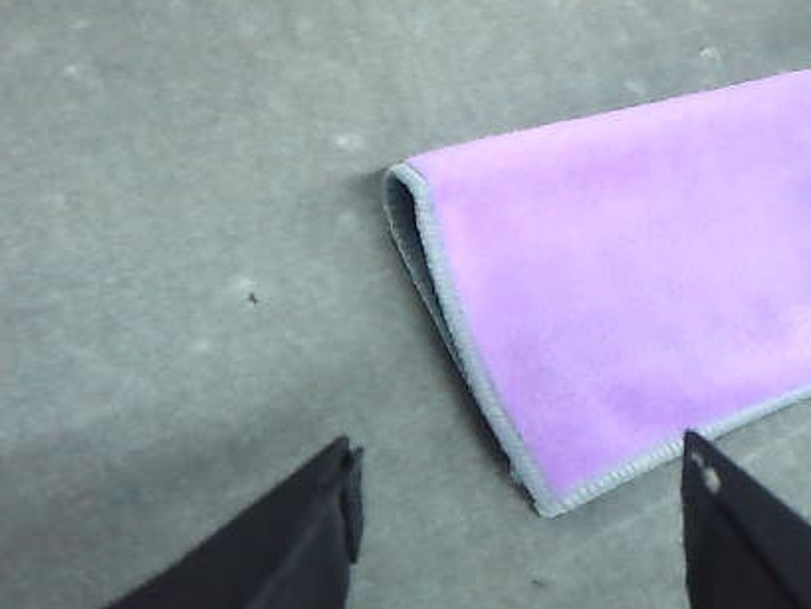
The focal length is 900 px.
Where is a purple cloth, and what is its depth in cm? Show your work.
Position in the image: (639, 274)
Opposite edges: (629, 110), (762, 413)
Apparent size = √((762 − 629)² + (413 − 110)²) = 331 px
Actual size ≈ 12.4 cm
Distance = focal length × actual size / apparent size = 900 × 12.4 / 331 = 33.7 cm
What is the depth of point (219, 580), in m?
0.087
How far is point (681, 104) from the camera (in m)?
0.363
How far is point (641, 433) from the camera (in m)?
0.294
